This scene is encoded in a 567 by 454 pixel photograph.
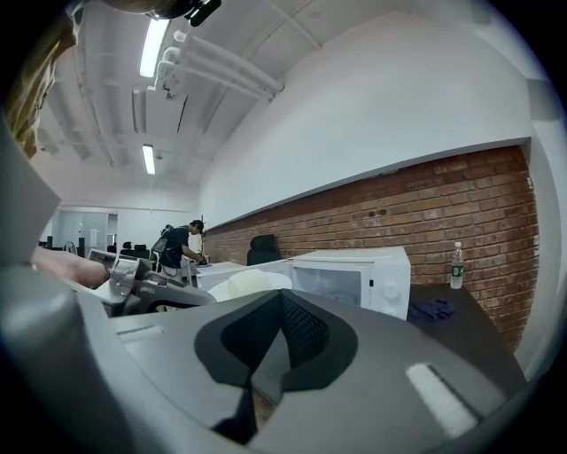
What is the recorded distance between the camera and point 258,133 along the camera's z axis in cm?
146.6

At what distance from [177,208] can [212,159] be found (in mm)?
2065

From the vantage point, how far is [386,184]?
0.678 metres

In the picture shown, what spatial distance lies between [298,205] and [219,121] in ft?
7.127

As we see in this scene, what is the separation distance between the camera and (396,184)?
25.10 inches

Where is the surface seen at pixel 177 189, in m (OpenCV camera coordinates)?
(-3.468, -1.170, 3.624)

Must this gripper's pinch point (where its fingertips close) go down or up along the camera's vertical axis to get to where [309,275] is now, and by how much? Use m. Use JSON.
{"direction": "down", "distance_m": 0.191}

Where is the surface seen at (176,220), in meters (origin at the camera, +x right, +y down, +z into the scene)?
(-3.388, -0.151, 3.574)

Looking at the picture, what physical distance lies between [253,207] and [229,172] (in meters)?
1.083

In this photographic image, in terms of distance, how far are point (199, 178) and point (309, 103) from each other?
13.681 feet

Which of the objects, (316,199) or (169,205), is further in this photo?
(169,205)

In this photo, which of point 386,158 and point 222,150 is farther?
point 222,150

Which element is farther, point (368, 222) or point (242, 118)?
point (242, 118)

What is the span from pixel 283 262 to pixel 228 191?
1895 mm

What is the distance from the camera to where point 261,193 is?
1.368 meters

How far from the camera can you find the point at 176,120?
1.324m

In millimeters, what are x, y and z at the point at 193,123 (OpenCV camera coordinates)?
(-1652, -1858, 1821)

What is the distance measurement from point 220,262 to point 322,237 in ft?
8.294

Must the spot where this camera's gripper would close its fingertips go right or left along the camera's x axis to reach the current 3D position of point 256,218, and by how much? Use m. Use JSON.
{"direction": "left", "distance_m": 0.340}

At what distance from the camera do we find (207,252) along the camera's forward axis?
3.586 meters

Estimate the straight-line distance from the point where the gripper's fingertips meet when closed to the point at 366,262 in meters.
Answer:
0.365

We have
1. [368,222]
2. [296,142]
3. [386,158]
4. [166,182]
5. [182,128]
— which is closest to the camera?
[386,158]

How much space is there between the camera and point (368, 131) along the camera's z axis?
2.037ft

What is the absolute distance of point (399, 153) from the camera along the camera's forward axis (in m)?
0.520

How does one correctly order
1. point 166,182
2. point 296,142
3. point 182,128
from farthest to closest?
point 166,182 → point 182,128 → point 296,142

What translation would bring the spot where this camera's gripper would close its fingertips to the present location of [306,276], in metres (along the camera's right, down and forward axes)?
(0.116, 0.189, 0.499)

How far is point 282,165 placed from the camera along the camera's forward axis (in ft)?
3.771
